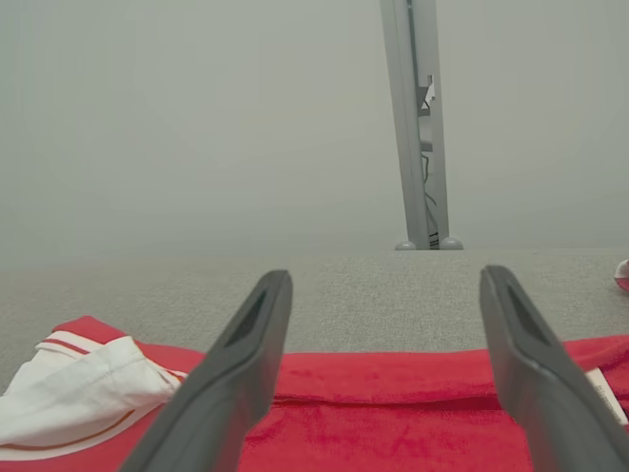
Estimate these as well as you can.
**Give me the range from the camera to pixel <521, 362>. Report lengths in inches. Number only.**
3.0

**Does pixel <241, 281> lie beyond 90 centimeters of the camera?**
Nope.

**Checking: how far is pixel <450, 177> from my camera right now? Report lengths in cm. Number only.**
69.3

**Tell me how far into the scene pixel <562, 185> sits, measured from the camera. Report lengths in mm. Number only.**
634

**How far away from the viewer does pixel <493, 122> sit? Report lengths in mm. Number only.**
632

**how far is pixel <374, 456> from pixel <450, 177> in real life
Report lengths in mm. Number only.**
518

